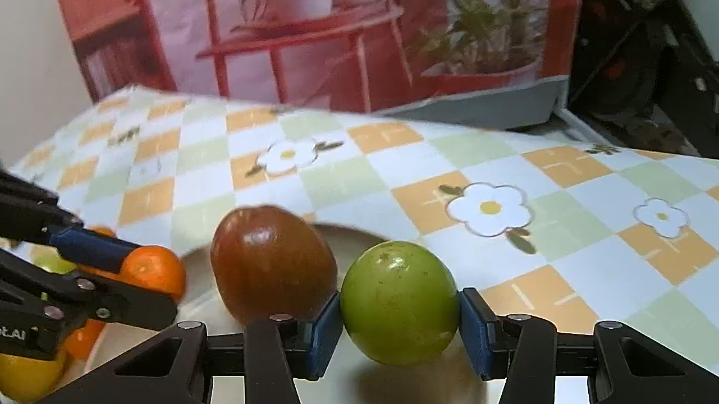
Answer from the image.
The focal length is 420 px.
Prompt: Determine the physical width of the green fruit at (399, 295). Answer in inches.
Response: That'd be about 1.5 in.

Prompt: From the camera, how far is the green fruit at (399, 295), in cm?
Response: About 12.0 cm from the camera.

